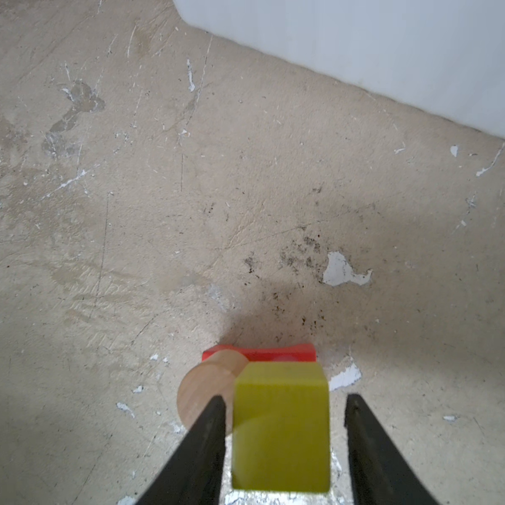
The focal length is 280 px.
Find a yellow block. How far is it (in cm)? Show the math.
Position in the image: (280, 437)
Endpoints: (233, 426), (328, 427)
Size in the image = sqrt((328 - 233)^2 + (427 - 426)^2) = 95 px
True size: about 2.9 cm
Distance = focal length * true size / size in the image = 280 * 2.9 / 95 = 8.5 cm
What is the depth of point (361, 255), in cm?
18.5
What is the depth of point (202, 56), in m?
0.21
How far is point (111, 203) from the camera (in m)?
0.20
